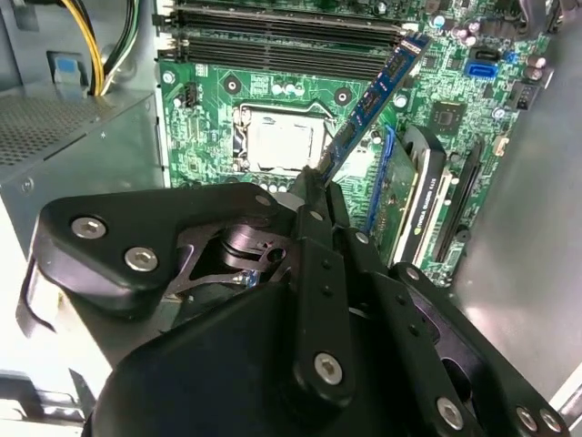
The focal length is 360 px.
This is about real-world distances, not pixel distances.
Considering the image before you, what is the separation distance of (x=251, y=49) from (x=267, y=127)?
0.166 ft

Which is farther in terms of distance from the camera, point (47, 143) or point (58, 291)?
point (47, 143)

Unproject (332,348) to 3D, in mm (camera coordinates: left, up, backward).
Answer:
(-8, -26, -70)

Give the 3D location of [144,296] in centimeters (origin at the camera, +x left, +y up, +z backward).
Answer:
(2.8, -1.6, -7.0)

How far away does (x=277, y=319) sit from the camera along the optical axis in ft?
0.27

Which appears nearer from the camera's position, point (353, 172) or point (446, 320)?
point (446, 320)

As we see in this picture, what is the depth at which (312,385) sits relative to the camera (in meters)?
0.06

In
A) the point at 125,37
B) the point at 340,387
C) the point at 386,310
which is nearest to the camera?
the point at 340,387

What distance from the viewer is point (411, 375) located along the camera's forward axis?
0.07m

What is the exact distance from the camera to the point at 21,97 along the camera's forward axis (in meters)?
0.23

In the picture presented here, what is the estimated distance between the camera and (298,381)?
0.06 metres

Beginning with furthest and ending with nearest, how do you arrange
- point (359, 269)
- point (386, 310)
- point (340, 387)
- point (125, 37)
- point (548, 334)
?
point (125, 37) > point (548, 334) > point (359, 269) > point (386, 310) > point (340, 387)

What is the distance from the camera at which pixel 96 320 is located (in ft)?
0.23

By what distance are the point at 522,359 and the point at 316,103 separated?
20.8 cm

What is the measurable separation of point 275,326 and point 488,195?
0.25 meters

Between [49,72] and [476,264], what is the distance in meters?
0.35

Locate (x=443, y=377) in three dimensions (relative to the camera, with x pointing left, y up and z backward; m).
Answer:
(-0.033, -0.034, -0.076)

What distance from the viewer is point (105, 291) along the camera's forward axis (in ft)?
0.23

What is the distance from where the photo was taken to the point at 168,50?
22.6cm

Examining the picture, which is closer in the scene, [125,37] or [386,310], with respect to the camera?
[386,310]

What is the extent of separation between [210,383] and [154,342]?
0.01 m

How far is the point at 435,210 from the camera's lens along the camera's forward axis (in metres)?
0.27

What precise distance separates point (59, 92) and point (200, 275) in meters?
0.21
